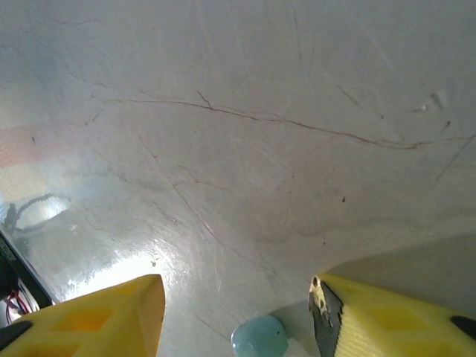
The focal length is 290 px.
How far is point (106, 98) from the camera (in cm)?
13.4
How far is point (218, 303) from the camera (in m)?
0.126
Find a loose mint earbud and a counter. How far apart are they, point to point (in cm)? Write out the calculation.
Loose mint earbud: at (258, 337), depth ≈ 10.2 cm
Counter: at (238, 149), depth ≈ 9.5 cm
Gap in the image plane ≈ 6.5 cm
Depth gap = 10.2 - 9.5 = 0.7 cm
Straight-line distance = sqrt(gap in the image plane^2 + depth gap^2) = sqrt(6.5^2 + 0.7^2) = 6.5 cm
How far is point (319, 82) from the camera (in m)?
0.073
